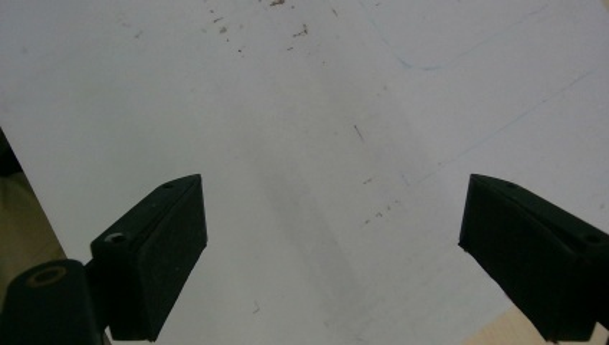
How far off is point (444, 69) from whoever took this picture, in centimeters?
about 26.3 cm
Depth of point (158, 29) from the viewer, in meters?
about 0.252 m
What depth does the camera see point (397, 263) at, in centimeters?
about 24.0 cm
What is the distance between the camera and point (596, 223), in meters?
about 0.254 m
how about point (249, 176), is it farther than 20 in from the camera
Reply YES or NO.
NO
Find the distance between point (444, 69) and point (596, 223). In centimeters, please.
about 17.7 cm
